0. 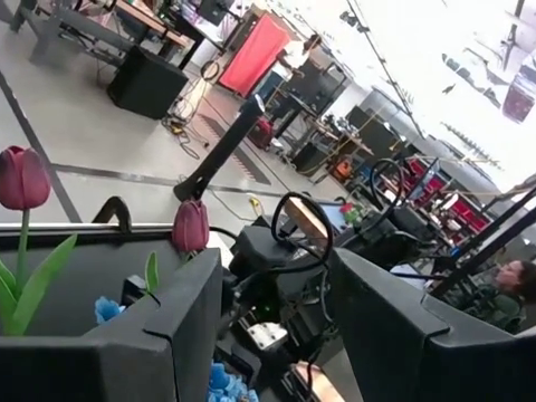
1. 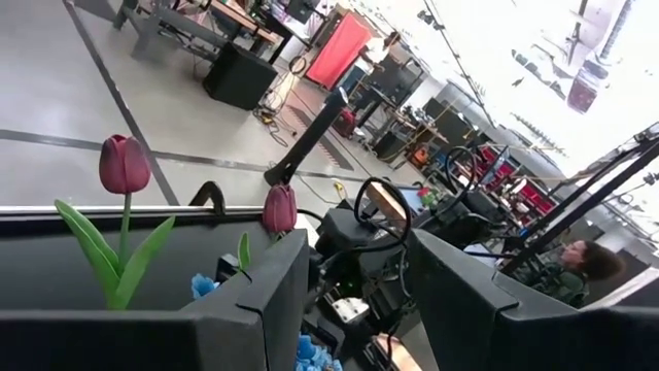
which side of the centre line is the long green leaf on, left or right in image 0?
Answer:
left
